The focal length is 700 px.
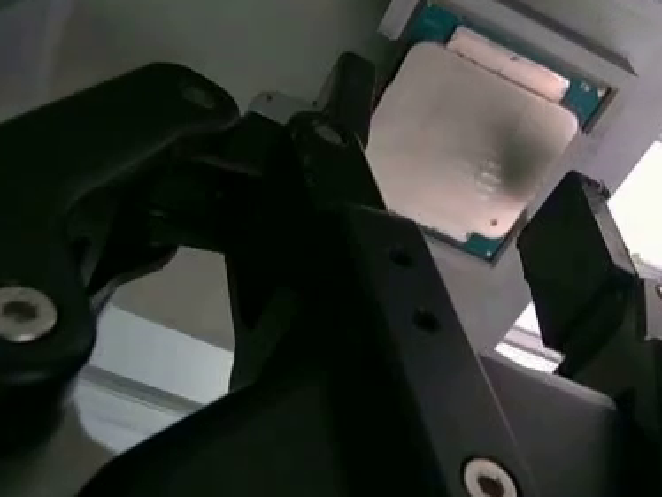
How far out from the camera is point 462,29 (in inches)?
5.71

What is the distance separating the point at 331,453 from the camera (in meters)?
0.073

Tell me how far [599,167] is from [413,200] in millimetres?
49

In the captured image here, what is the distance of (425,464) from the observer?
0.064 m

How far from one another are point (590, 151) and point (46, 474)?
5.63 inches

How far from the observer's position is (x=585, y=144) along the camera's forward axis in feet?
0.550

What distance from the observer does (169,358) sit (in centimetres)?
23.9

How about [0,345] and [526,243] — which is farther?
[526,243]

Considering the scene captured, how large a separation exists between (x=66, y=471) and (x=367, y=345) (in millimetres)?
31

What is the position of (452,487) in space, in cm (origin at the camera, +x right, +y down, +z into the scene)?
(1.1, 2.1, 6.2)

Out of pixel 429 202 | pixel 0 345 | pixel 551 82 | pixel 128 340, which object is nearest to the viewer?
pixel 0 345

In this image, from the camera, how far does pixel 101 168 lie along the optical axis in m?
0.089

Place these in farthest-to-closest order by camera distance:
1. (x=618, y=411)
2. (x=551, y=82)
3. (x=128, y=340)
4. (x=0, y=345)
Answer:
(x=128, y=340), (x=551, y=82), (x=618, y=411), (x=0, y=345)

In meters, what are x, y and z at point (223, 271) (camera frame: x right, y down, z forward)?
(-0.030, 0.006, 0.209)

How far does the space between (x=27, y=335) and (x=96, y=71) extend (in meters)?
0.126

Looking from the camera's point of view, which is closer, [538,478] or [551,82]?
[538,478]

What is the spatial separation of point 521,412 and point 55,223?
5.7cm

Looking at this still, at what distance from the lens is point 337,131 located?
0.117m

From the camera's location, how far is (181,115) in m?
0.105

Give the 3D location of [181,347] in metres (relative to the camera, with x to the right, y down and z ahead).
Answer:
(-0.047, 0.031, 0.236)

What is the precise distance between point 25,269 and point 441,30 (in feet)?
0.340

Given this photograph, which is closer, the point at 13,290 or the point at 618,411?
the point at 13,290

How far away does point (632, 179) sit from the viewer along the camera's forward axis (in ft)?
0.588
